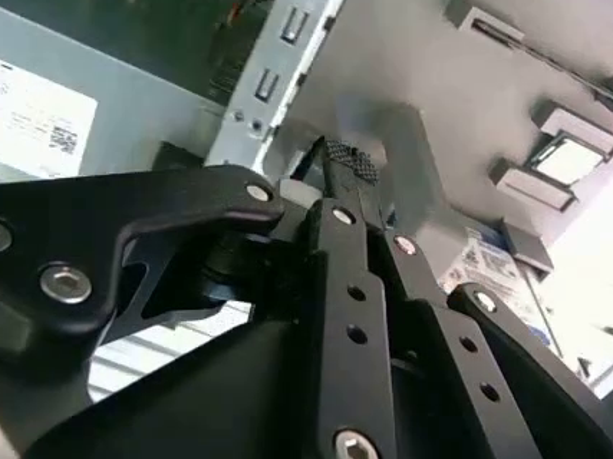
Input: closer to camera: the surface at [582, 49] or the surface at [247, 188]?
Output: the surface at [247, 188]
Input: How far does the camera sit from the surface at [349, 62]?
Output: 349 millimetres
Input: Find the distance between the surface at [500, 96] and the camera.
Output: 356 millimetres
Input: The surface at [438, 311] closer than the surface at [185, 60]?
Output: yes
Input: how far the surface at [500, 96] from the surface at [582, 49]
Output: 53 millimetres
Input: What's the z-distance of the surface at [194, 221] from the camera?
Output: 100 millimetres
